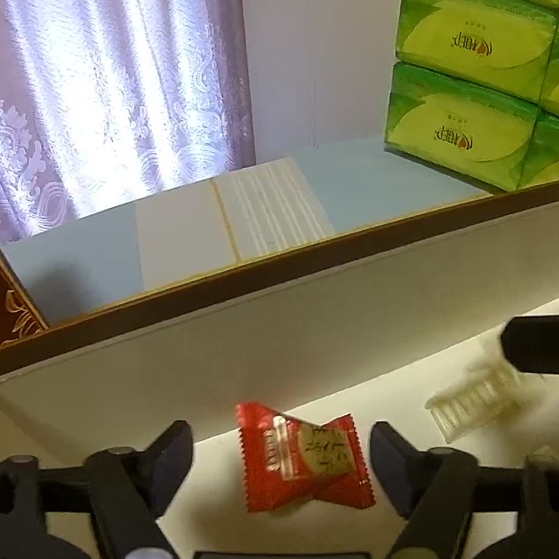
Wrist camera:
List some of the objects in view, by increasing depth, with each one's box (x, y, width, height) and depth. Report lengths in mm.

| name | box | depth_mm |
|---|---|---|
| red candy wrapper | [237, 403, 138, 109] | 192 |
| green tissue pack | [385, 63, 155, 128] | 327 |

